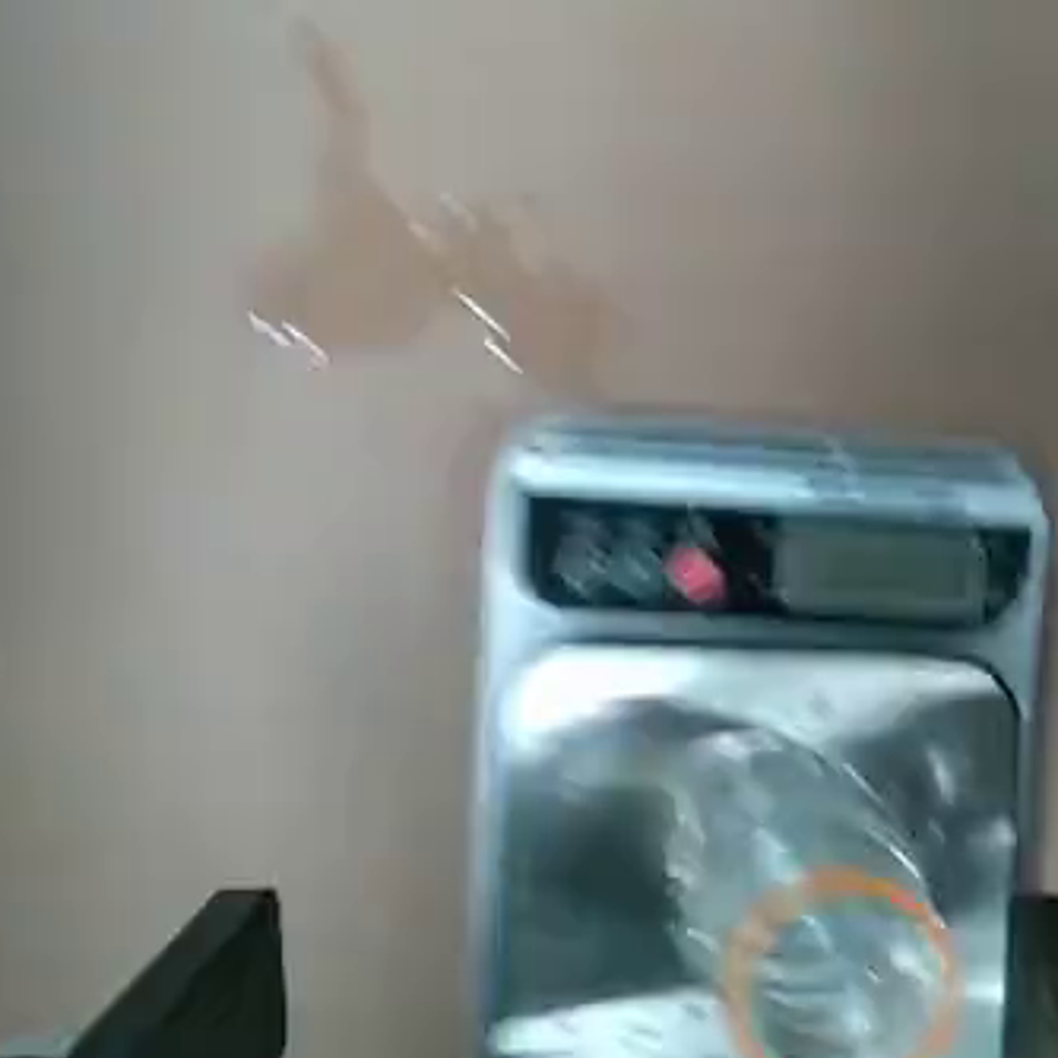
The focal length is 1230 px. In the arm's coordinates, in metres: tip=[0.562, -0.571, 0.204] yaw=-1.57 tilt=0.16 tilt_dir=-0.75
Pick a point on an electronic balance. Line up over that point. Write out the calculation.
Electronic balance: pixel (777, 568)
Where the gripper would land: (626, 696)
Error right in the picture ≈ 0.041 m
Error up in the picture ≈ 0.034 m
Picture right, in the arm's axes = (cos(yaw), sin(yaw)) = (cos(-1.57), sin(-1.57)) = (0.001, -1.000)
Picture up, in the arm's axes = (-sin(yaw), cos(yaw)) = (1.000, 0.001)
Move = error right × picture right + error up × picture up = 0.041 × (0.001, -1.000) + 0.034 × (1.000, 0.001) = (0.034, -0.041) m
Target = tip + move = (0.562, -0.571) + (0.034, -0.041) = (0.596, -0.612) m
Length of the move = √(0.034² + (-0.041)²) = 0.053 m
Already lined up (within 0.02 m)? 0.053 ≥ 0.02, so no
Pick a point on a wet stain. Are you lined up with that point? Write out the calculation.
Wet stain: pixel (381, 261)
Where the gripper would land: (626, 696)
Error right in the picture ≈ -0.069 m
Error up in the picture ≈ 0.122 m
Picture right, in the arm's axes = (cos(yaw), sin(yaw)) = (cos(-1.57), sin(-1.57)) = (0.001, -1.000)
Picture up, in the arm's axes = (-sin(yaw), cos(yaw)) = (1.000, 0.001)
Move = error right × picture right + error up × picture up = -0.069 × (0.001, -1.000) + 0.122 × (1.000, 0.001) = (0.122, 0.069) m
Target = tip + move = (0.562, -0.571) + (0.122, 0.069) = (0.684, -0.502) m
Length of the move = √(0.122² + 0.069²) = 0.140 m
Lined up (within 0.02 m)? 0.140 ≥ 0.02, so no
